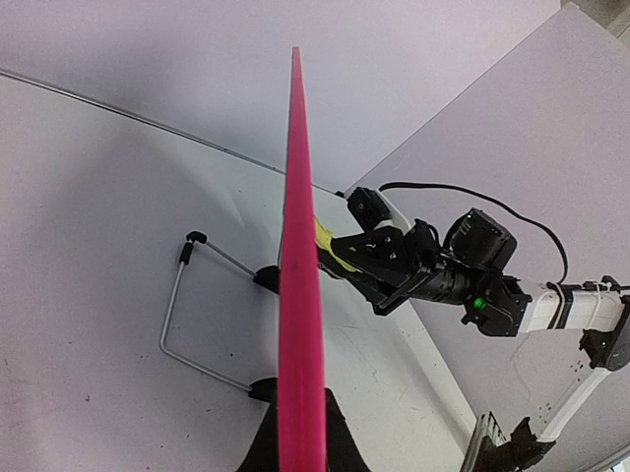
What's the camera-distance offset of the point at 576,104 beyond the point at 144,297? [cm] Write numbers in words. thirty-six centimetres
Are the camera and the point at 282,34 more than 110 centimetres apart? no
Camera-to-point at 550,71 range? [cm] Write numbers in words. sixty-eight centimetres
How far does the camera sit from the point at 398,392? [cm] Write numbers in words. forty-nine centimetres
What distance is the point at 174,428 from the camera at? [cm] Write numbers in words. twenty-two centimetres
